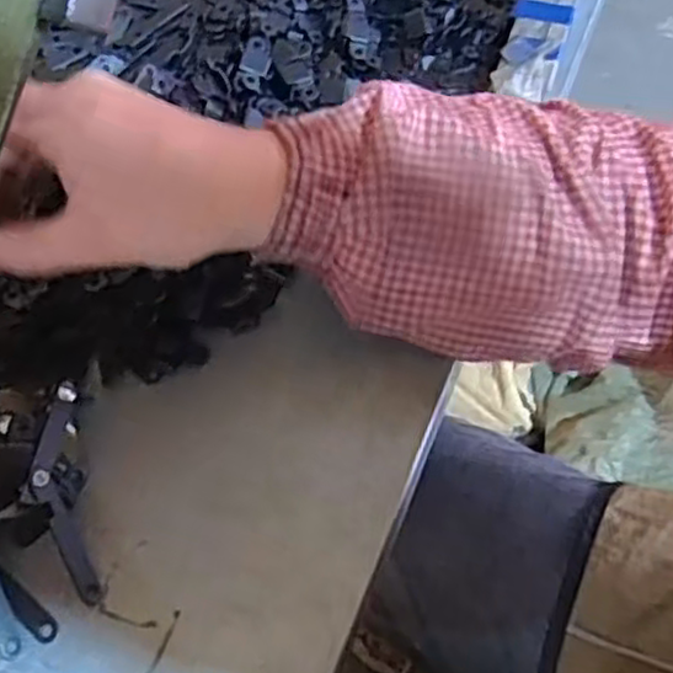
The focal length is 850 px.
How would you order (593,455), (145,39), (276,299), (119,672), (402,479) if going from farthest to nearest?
(593,455) → (145,39) → (276,299) → (402,479) → (119,672)

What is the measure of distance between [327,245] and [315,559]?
0.385 ft

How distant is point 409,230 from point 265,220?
0.056m

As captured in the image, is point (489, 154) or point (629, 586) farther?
point (629, 586)

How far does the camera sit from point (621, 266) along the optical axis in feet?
1.095

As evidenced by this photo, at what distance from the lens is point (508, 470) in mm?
556

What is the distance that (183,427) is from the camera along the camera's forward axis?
0.357m

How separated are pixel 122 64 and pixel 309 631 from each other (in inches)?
11.55

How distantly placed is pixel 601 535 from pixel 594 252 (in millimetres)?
248

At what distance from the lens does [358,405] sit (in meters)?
0.362

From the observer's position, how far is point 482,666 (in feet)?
1.746

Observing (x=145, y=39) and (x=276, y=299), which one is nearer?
(x=276, y=299)

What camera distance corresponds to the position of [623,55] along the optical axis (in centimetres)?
163.3

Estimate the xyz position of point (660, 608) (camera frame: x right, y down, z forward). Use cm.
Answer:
(18.0, 14.8, 49.5)

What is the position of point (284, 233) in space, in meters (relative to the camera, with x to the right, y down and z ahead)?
(-0.020, -0.041, 0.324)

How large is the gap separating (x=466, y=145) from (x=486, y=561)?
279mm

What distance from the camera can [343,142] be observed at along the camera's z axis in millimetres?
327

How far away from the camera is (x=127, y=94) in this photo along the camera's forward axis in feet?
0.998

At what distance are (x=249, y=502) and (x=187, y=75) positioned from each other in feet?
0.735

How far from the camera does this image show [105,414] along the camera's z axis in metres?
0.358

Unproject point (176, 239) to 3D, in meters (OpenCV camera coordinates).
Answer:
(-0.060, -0.037, 0.315)

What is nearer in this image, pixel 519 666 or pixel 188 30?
pixel 188 30

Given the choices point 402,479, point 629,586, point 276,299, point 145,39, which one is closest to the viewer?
point 402,479
